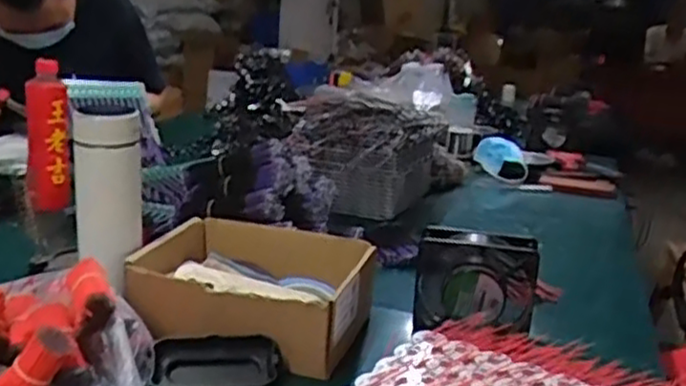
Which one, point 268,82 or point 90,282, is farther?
point 268,82

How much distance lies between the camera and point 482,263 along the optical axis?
74.1cm

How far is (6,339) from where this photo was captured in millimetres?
629

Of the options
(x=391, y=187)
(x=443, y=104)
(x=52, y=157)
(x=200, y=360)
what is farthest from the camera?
(x=443, y=104)

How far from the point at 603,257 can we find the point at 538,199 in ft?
0.53

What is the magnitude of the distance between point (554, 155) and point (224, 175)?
3.009 feet

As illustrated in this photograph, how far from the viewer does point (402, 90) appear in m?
2.13

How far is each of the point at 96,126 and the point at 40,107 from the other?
16.52 inches

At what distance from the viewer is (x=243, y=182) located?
37.83 inches

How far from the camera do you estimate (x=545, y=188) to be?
1.49 metres

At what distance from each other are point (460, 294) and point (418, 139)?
1.703 ft

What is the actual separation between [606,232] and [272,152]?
65.0cm

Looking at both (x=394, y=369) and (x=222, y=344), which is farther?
(x=222, y=344)

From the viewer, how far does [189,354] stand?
2.224 ft

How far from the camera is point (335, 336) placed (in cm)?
70.1

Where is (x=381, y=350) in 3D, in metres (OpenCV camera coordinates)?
(0.042, 0.172, 0.806)

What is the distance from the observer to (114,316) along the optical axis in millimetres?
654

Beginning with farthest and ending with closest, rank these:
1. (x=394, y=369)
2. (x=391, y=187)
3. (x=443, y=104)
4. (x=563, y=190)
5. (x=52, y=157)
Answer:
(x=443, y=104) > (x=563, y=190) > (x=391, y=187) > (x=52, y=157) > (x=394, y=369)

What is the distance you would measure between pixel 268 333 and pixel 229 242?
0.672 feet

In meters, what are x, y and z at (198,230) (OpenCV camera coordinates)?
(-0.166, 0.043, 0.843)

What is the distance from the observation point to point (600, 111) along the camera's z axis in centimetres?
206.3

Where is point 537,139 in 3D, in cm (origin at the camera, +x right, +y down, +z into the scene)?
(49.1, -13.4, 185.7)

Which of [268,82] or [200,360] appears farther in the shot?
[268,82]
